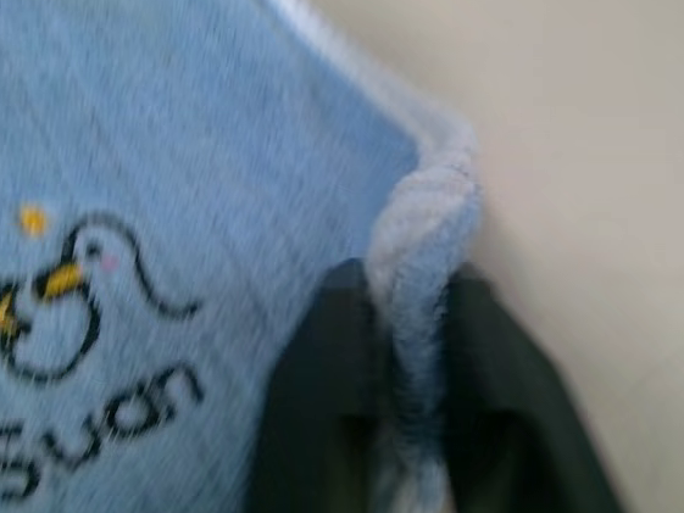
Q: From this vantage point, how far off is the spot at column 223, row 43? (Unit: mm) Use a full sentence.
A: The spot at column 223, row 43 has a depth from the camera of 114 millimeters.
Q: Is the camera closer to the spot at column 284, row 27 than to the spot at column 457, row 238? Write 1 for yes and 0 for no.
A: 0
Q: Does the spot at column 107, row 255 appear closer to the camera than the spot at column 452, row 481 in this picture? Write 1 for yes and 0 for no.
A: 0
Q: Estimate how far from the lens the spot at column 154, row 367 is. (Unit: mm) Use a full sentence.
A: The spot at column 154, row 367 lies at roughly 86 millimeters from the camera.
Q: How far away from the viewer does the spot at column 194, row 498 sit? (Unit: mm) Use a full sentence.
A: The distance between the camera and the spot at column 194, row 498 comes out to 76 millimeters.
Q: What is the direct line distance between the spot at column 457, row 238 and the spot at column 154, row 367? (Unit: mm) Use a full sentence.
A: The actual distance between the spot at column 457, row 238 and the spot at column 154, row 367 is close to 58 millimeters.
